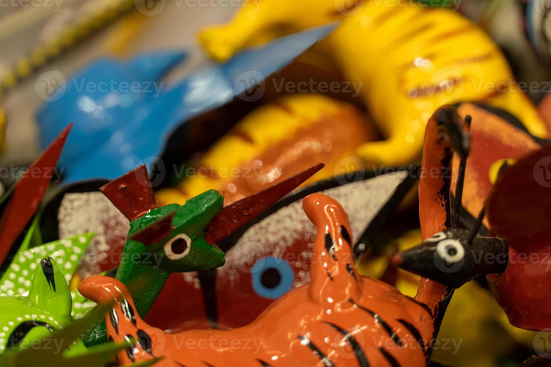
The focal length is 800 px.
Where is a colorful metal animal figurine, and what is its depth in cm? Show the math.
Location: (147, 106)
Opposite edges: (43, 142), (332, 27)
Size in the image = √((332 - 43)² + (142 - 27)²) = 311 px
Actual size ≈ 10.0 cm
Depth = focal length · actual size / size in the image = 800 · 10.0 / 311 = 25.7 cm
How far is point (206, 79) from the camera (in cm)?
26.0
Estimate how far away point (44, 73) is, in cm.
31.0
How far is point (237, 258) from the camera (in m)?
0.199
